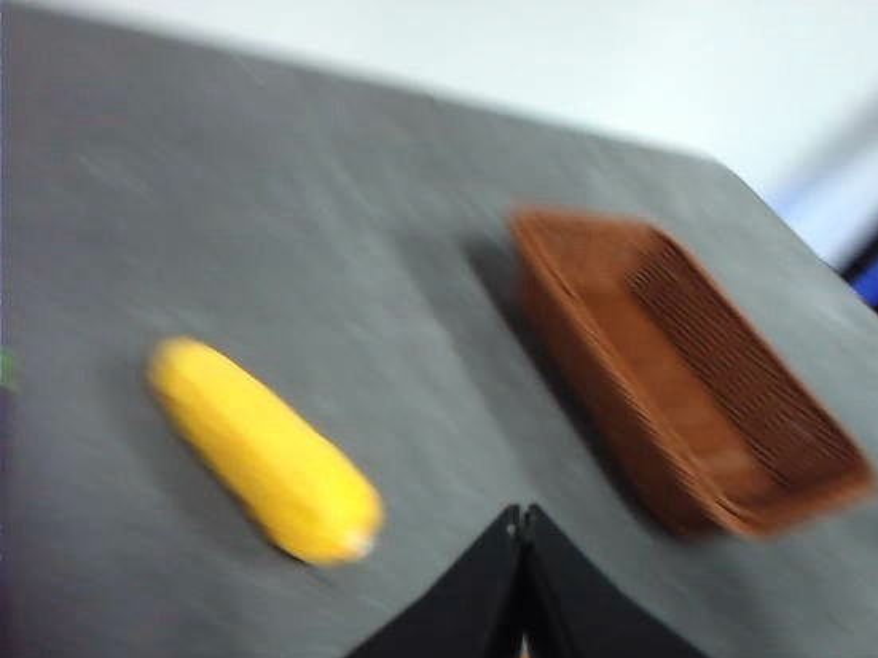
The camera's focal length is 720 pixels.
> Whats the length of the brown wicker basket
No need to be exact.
About 288 millimetres
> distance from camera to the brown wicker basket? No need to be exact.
About 564 millimetres
